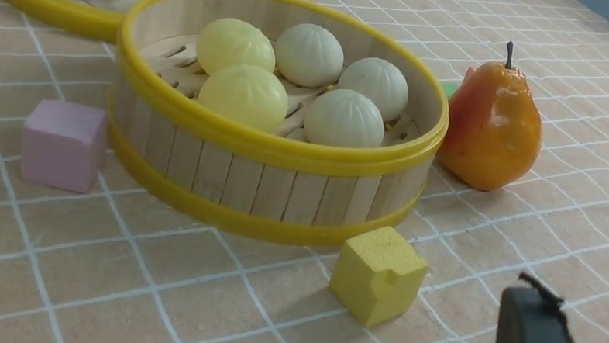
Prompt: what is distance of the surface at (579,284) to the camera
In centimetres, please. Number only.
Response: 45.3

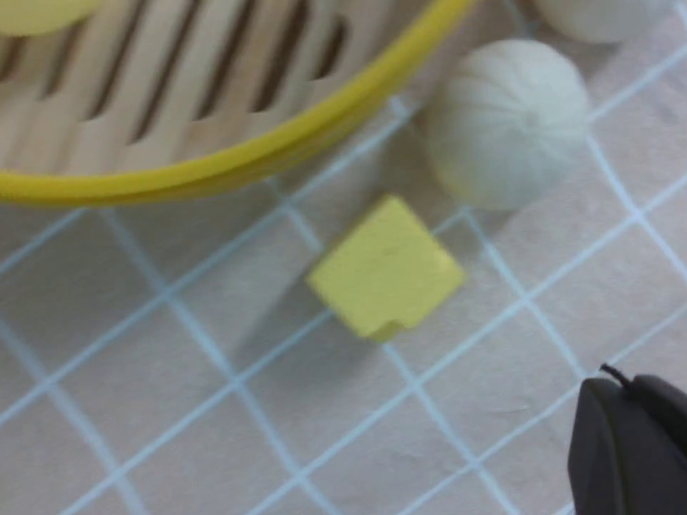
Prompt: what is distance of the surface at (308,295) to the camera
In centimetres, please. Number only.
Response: 23.0

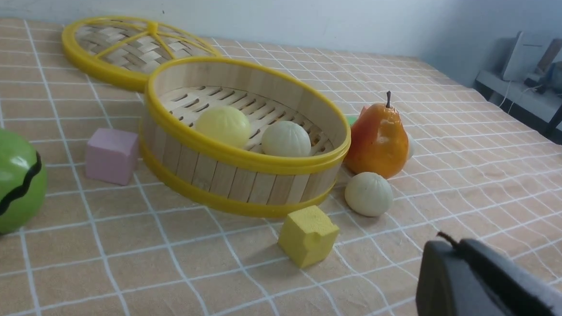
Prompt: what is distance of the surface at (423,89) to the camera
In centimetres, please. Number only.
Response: 92.4

